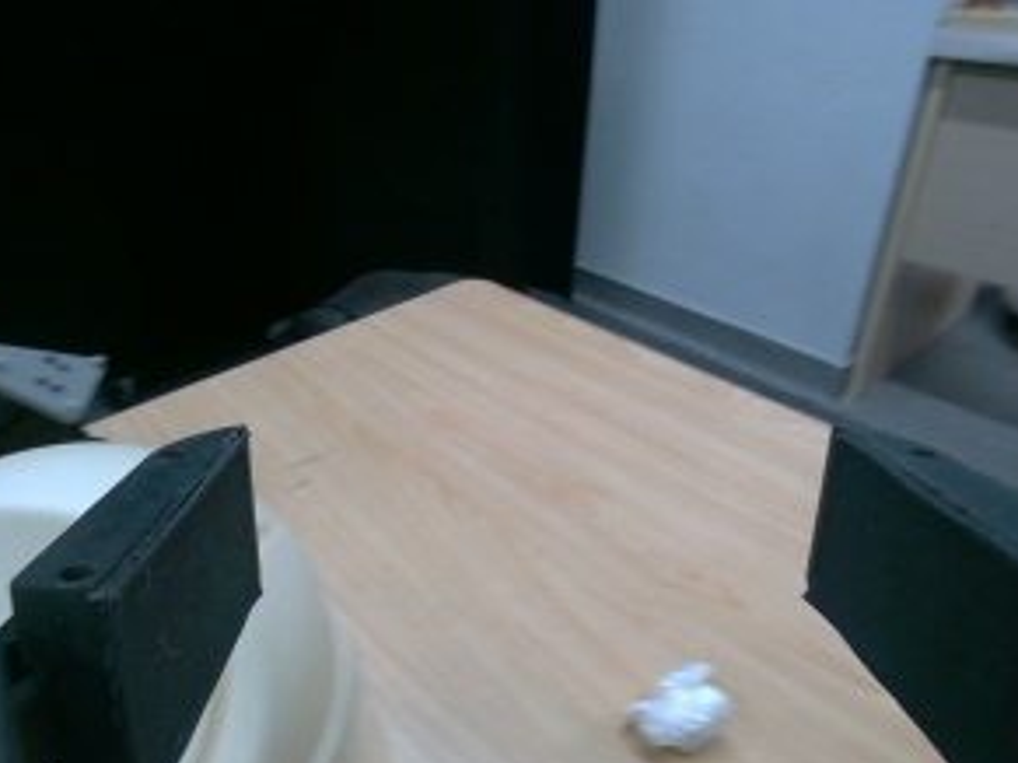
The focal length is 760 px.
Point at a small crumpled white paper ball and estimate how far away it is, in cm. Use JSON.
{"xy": [680, 705], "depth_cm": 31.8}
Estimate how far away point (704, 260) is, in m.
1.65
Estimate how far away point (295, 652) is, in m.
0.18
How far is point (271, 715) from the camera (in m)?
0.17
